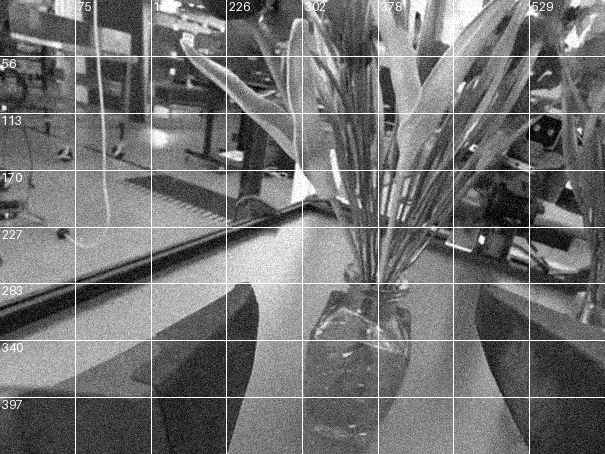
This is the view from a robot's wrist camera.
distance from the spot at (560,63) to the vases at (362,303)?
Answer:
Approx. 19.4 cm.
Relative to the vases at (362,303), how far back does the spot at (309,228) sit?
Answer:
Approx. 46.6 cm.
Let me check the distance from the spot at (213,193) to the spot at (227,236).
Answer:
Approx. 316.2 cm.
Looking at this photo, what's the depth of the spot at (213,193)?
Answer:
Approx. 369.2 cm.
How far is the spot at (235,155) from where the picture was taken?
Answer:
Approx. 464.3 cm.
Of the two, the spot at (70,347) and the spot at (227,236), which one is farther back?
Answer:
The spot at (227,236).
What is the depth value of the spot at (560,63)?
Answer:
Approx. 23.7 cm.
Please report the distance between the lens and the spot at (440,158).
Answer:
Approx. 25.4 cm.
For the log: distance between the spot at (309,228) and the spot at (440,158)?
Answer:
Approx. 48.9 cm.
